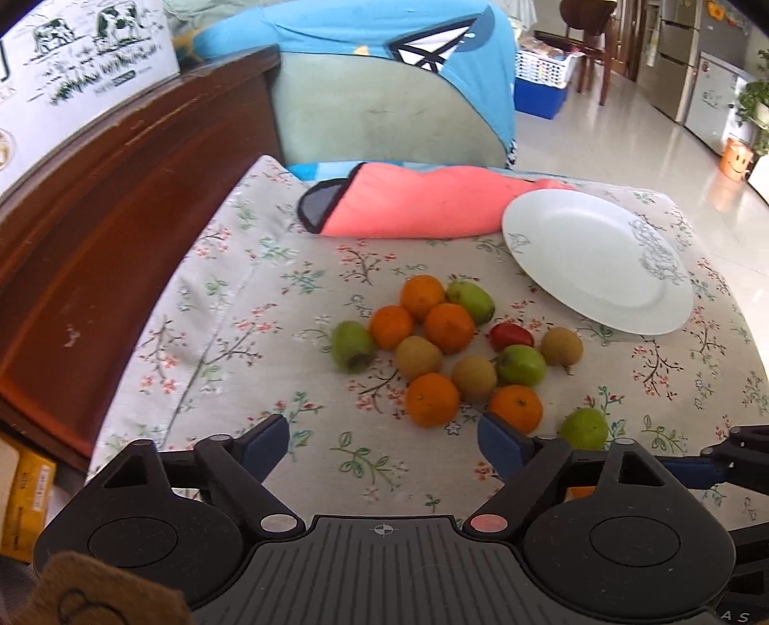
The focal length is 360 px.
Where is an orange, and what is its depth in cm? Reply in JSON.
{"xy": [431, 395], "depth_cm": 19.9}
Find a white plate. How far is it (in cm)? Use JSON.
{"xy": [594, 255], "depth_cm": 29.5}
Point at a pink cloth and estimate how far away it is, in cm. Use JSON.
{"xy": [388, 200], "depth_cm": 31.9}
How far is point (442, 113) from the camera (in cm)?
38.7
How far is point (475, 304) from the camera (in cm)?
24.1
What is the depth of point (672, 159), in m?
1.286
